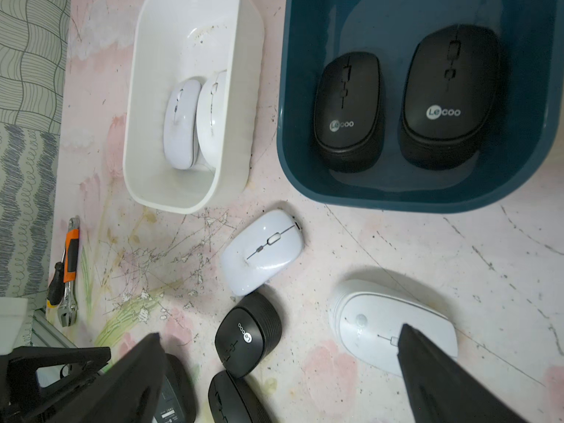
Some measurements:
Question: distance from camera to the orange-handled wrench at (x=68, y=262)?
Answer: 48.4 cm.

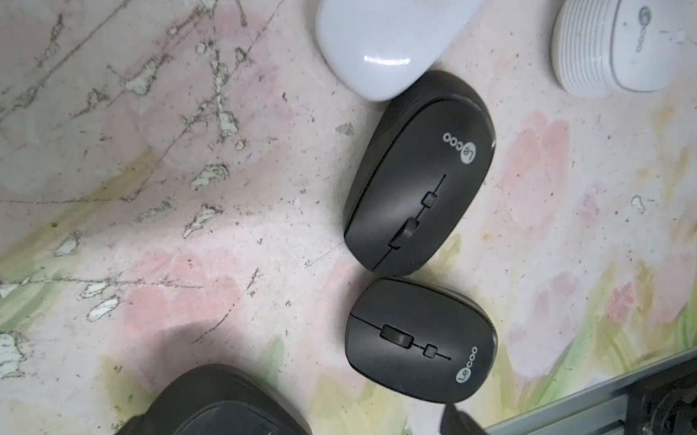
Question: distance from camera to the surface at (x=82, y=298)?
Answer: 14.8 cm.

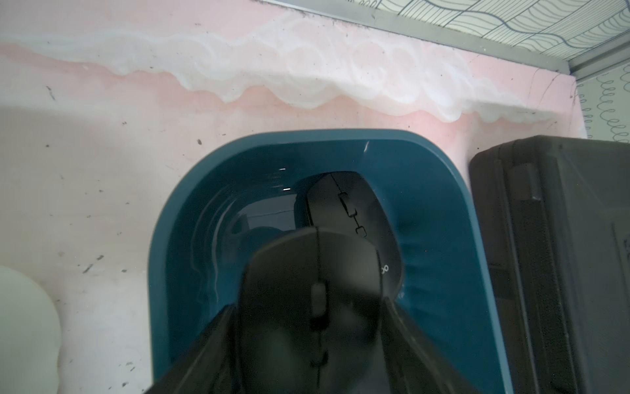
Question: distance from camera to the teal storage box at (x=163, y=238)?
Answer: 7.8 cm.

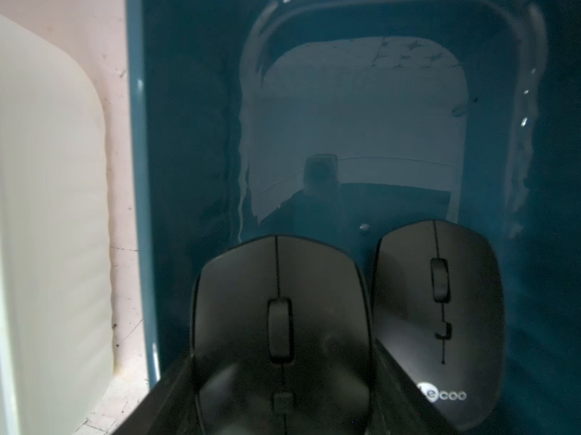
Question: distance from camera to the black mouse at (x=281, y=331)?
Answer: 6.9 cm.

